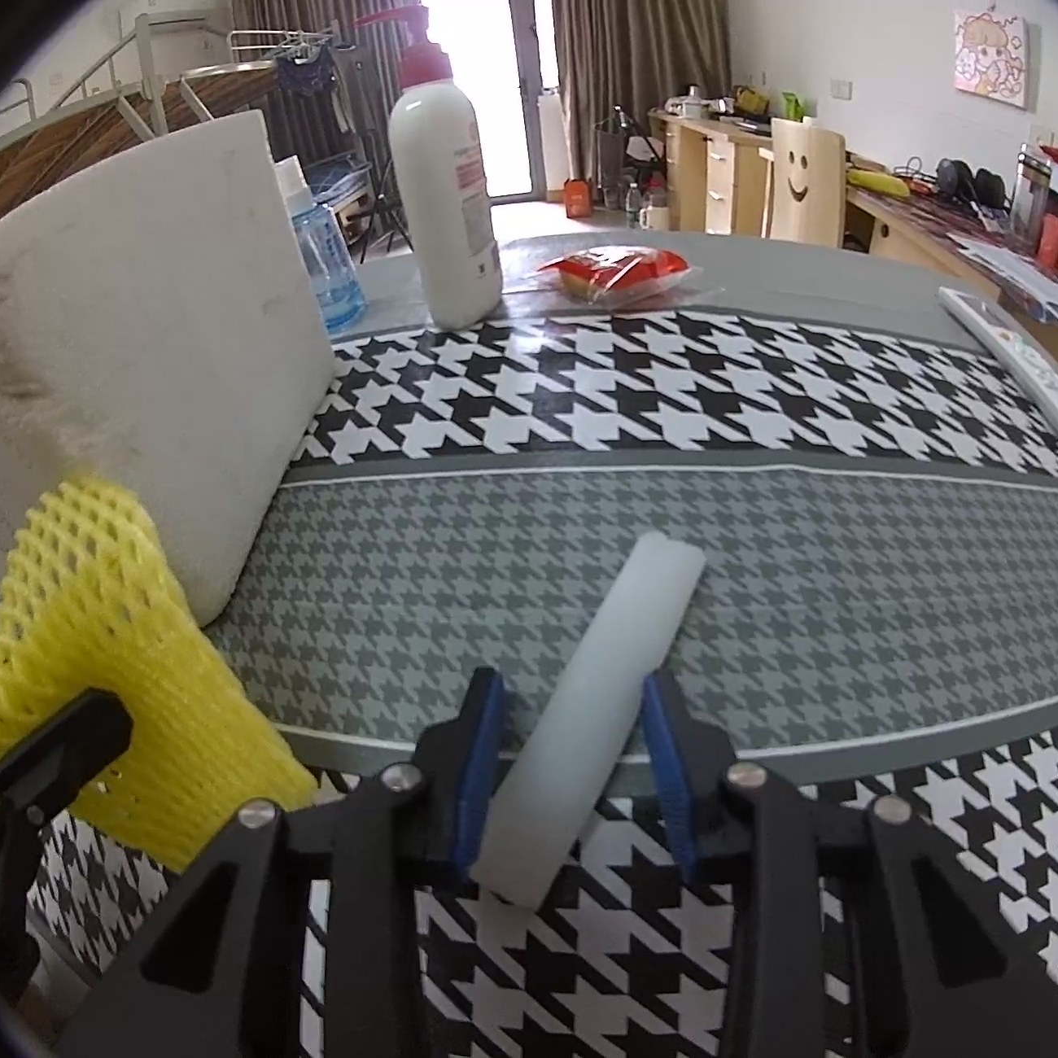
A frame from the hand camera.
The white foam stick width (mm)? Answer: Just about 22 mm.
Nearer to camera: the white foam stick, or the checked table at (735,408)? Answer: The white foam stick, I think.
